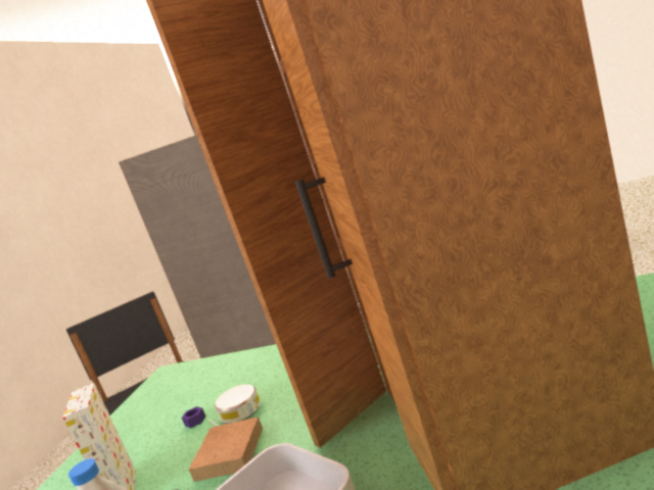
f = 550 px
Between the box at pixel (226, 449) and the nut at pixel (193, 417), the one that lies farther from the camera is the nut.
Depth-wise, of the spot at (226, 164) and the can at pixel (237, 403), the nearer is the spot at (226, 164).
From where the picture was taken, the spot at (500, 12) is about 52 centimeters away.
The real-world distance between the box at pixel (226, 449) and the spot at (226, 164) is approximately 47 centimeters.
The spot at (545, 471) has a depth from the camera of 63 centimeters.
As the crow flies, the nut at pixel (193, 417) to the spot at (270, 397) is 15 centimeters.
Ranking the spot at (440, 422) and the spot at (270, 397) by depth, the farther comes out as the spot at (270, 397).
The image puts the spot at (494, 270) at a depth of 57 centimeters.
